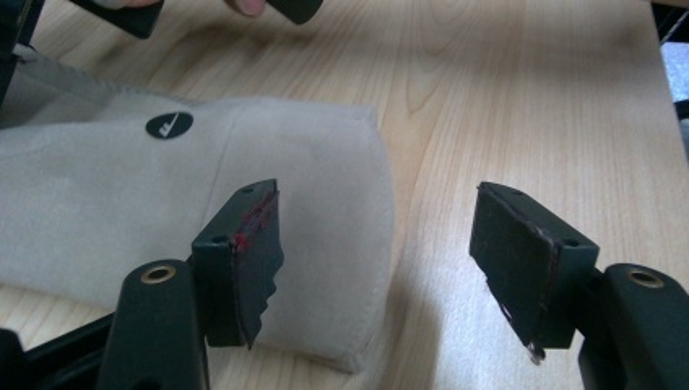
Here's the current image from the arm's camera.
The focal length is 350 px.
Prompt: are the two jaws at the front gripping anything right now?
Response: no, they're open and empty

Prompt: I want the one farther from the camera, the spot at x=164, y=202 or the point at x=91, y=15.
Response: It's the point at x=91, y=15.

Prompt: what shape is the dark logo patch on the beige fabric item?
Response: an oval

Prompt: Looking at this photo, is the point at x=582, y=148 or the point at x=285, y=288 farther from where the picture was taken?
Response: The more distant is the point at x=582, y=148.

Prompt: Has the point at x=538, y=135 got more than 7.6 cm of space between it and the camera? (Y/N)
Response: Y

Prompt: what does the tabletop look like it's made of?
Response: it looks like light wood or a wood-grain laminate.

